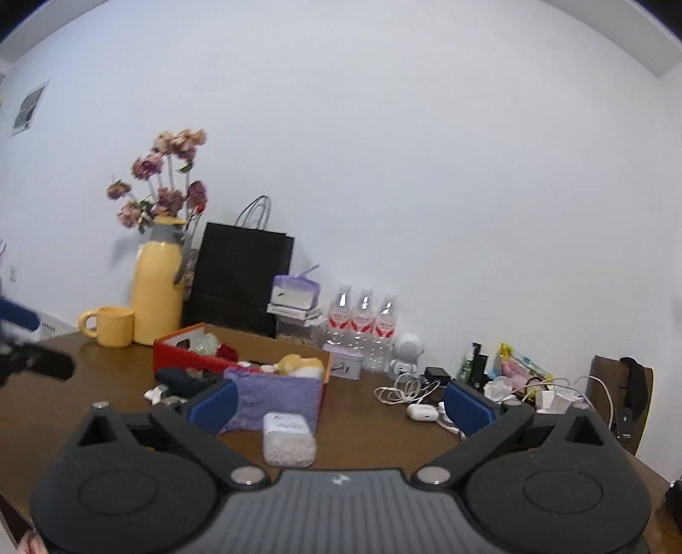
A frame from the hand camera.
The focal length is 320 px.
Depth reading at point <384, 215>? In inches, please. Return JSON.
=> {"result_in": 33.8}
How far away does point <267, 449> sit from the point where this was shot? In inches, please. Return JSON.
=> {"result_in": 14.4}
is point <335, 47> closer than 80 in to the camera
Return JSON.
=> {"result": true}
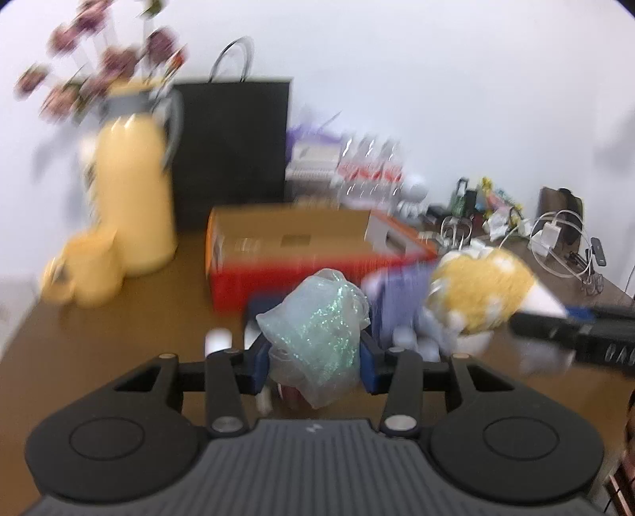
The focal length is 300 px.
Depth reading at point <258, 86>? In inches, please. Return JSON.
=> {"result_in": 20.1}
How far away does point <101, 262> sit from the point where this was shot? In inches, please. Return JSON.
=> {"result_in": 13.7}
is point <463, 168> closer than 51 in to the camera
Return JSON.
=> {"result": true}
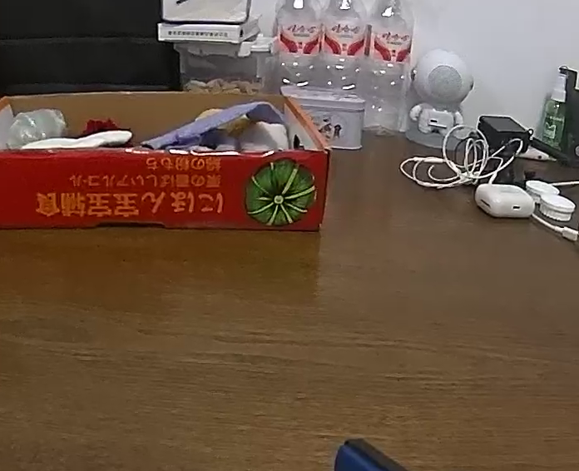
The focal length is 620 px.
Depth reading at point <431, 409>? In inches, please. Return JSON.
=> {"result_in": 12.9}
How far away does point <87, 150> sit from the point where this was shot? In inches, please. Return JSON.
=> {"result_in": 18.4}
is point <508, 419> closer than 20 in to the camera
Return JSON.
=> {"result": true}
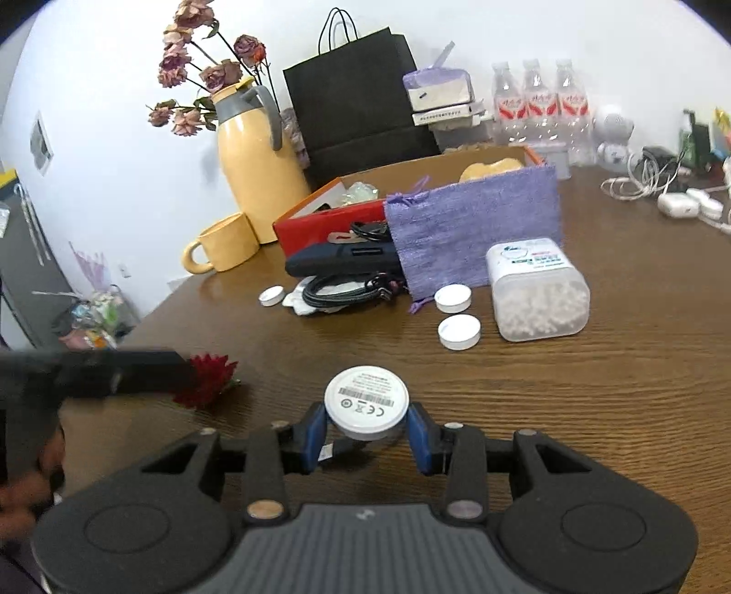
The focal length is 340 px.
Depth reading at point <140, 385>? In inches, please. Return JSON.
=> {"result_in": 4.6}
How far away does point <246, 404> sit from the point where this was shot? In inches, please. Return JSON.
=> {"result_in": 10.0}
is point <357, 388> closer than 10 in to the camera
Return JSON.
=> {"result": true}
